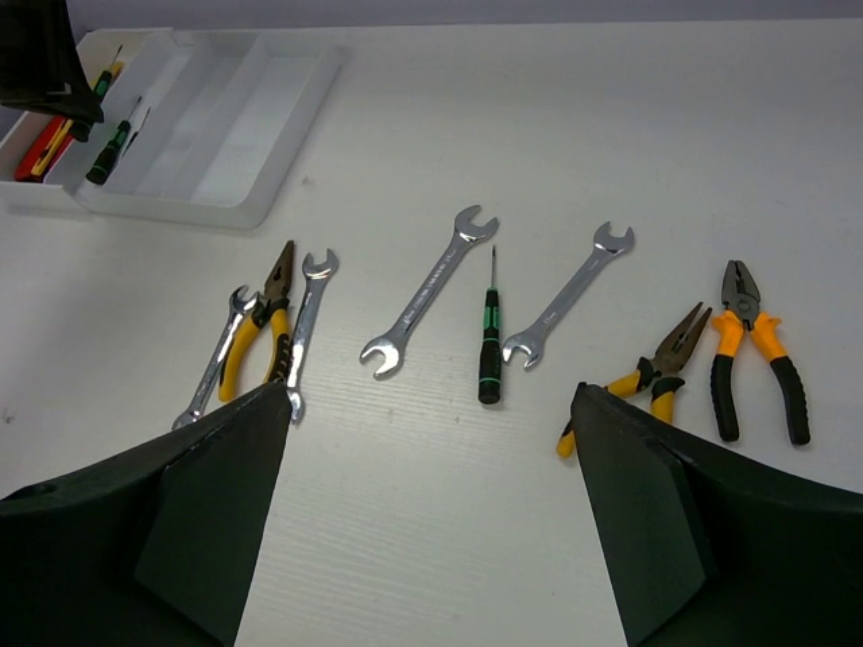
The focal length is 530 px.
For the fingers to line up with the silver wrench near [391, 344], the hand should shift three centimetres to the left.
The along-axis distance from the fingertips to the silver wrench near [391, 344] works out to nineteen centimetres.
Ignoring sideways offset, the screwdriver near [490, 356] is ahead of the fingertips along the gripper's axis by sixteen centimetres.
